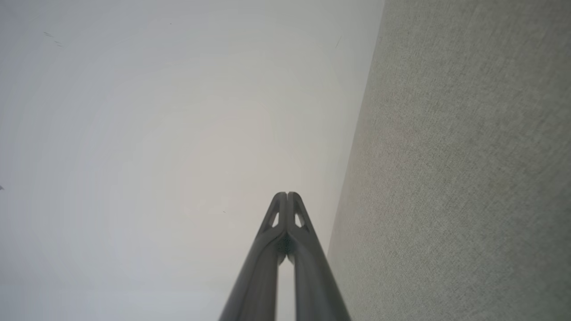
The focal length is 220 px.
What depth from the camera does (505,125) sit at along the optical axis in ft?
0.38

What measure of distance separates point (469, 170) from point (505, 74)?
0.06 metres

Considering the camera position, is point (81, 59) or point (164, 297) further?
point (164, 297)

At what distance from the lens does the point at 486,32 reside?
0.416ft

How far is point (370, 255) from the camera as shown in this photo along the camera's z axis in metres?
0.30

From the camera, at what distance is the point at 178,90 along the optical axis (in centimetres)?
47.8

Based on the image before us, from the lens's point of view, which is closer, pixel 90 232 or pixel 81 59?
pixel 81 59

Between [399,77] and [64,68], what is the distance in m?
0.61

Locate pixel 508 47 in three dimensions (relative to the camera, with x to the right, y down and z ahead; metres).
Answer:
(0.124, -0.063, 0.113)

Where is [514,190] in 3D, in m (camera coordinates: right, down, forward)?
(0.125, 0.016, 0.113)

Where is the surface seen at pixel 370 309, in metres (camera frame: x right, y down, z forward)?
(0.119, 0.205, 0.297)

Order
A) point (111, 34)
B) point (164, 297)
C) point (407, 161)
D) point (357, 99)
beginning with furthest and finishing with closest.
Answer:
point (164, 297) > point (357, 99) > point (111, 34) > point (407, 161)

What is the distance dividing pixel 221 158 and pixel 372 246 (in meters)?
0.41

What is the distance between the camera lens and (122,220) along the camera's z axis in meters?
0.61

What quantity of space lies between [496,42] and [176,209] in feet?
2.26

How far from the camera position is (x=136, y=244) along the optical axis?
66.0cm

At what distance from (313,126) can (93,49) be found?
0.49 meters

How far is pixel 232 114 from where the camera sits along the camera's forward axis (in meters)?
0.51

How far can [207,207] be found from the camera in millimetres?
620

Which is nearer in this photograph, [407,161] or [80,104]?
[407,161]

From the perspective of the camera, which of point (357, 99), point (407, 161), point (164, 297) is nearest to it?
point (407, 161)

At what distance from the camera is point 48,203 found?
0.56m

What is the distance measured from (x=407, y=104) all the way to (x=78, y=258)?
0.96m
